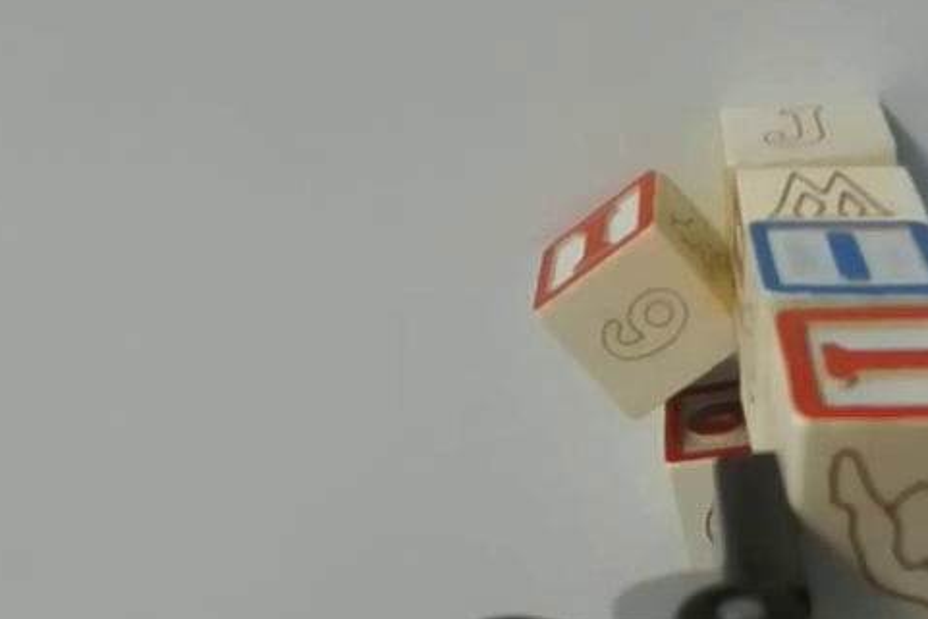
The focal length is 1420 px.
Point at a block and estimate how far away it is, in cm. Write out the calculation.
Location: (637, 274)
Edges: (585, 218), (703, 375)
Size in the image = √((703 - 585)² + (375 - 218)²) = 196 px
Real size ≈ 3.8 cm
Depth = focal length · real size / size in the image = 1420 · 3.8 / 196 = 27.5 cm
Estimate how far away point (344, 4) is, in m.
0.261
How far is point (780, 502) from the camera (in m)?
0.152
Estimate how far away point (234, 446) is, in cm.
30.9
